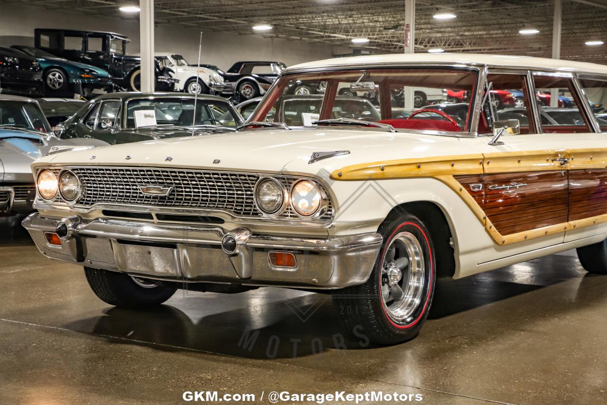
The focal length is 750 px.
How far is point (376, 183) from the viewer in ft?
11.2

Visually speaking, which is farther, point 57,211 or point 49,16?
point 49,16

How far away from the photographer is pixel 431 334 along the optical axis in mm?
4027

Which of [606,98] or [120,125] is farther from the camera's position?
[120,125]

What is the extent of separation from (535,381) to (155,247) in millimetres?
1833

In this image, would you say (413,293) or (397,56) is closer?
(413,293)

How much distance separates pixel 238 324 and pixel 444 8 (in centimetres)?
2645

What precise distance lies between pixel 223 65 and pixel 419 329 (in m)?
32.1

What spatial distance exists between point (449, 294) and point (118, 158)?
2453 millimetres

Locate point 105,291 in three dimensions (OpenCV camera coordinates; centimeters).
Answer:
(-118, 53, 446)

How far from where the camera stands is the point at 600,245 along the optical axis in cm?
561

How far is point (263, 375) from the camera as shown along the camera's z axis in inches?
130

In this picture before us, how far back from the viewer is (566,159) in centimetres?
467

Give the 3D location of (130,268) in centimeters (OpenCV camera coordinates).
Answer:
(-85, 32, 367)

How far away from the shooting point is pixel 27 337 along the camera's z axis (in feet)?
13.0

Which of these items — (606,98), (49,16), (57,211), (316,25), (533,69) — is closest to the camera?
(57,211)

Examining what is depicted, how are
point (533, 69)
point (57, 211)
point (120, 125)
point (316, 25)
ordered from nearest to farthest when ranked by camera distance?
point (57, 211) < point (533, 69) < point (120, 125) < point (316, 25)

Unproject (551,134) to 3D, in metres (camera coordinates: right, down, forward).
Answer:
(1.62, -0.45, 4.87)

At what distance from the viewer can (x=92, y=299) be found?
4.84 metres

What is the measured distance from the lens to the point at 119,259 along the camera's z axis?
12.1 feet

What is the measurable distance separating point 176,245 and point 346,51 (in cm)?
4126

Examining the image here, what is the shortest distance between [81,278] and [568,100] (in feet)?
12.7

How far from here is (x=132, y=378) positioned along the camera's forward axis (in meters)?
3.29
